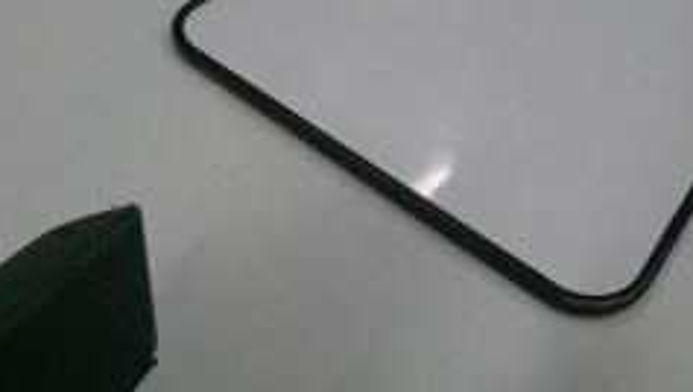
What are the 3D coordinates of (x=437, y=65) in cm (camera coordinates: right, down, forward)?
(2.9, -4.1, 20.0)

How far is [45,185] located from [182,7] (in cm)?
7.7

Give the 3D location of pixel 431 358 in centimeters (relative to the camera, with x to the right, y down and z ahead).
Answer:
(1.9, 3.6, 14.1)

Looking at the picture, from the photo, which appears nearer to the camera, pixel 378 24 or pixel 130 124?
pixel 130 124

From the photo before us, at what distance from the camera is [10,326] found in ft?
0.21

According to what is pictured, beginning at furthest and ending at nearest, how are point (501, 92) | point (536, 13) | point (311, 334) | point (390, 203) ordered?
point (536, 13)
point (501, 92)
point (390, 203)
point (311, 334)

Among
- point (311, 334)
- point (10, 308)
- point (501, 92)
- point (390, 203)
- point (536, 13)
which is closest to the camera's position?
point (10, 308)

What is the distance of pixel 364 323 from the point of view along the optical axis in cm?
14.6

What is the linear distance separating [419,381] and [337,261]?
1.39 inches

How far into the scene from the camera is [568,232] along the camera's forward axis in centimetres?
15.9

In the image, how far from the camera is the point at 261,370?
138 millimetres

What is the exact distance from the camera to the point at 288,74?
19.4 centimetres

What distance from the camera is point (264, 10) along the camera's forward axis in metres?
0.21

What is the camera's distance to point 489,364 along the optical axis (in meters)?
0.14

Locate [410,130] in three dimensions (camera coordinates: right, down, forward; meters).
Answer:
(0.019, -0.019, 0.181)

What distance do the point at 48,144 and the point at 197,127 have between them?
0.127ft

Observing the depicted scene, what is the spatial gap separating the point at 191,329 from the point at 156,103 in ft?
0.24

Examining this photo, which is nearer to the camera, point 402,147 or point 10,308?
point 10,308

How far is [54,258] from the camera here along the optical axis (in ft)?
0.25

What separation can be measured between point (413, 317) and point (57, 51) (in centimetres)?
13.7

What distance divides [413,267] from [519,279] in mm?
26

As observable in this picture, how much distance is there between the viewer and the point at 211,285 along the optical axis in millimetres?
151

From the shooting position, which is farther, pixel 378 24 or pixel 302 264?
pixel 378 24
